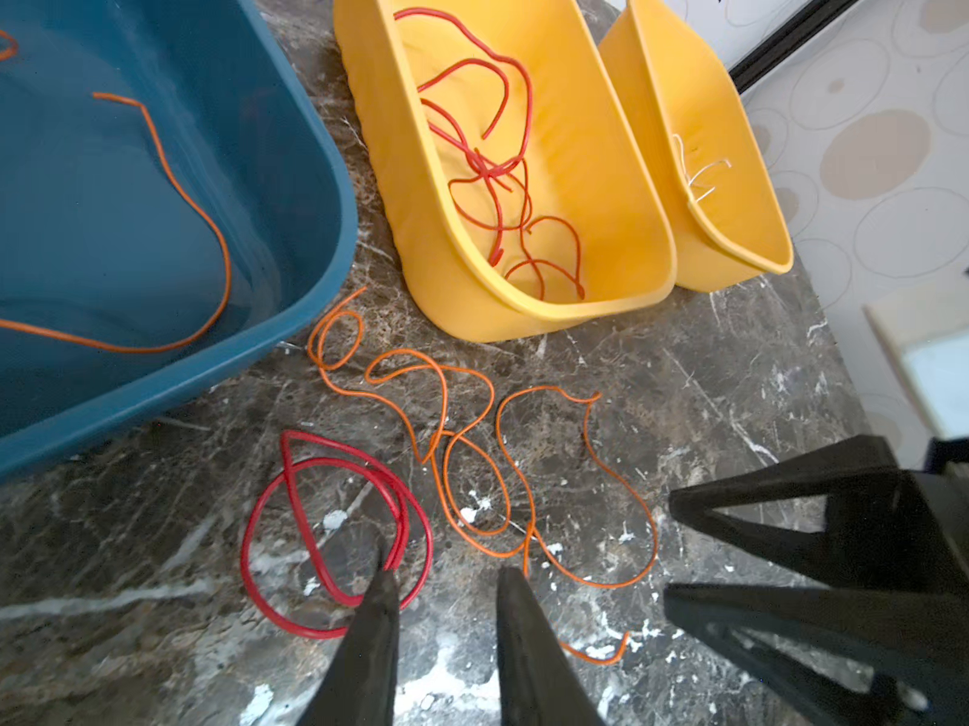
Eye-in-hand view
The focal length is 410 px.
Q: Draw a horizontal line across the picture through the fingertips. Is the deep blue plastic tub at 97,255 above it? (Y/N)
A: Y
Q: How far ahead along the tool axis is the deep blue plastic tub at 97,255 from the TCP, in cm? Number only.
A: 8.8
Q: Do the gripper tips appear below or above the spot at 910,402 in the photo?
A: below
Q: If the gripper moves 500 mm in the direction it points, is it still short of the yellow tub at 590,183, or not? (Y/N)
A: N
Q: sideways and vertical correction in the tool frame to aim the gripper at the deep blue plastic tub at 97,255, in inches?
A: left: 4.9 / up: 2.1
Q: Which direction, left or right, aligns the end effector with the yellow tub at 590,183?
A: right
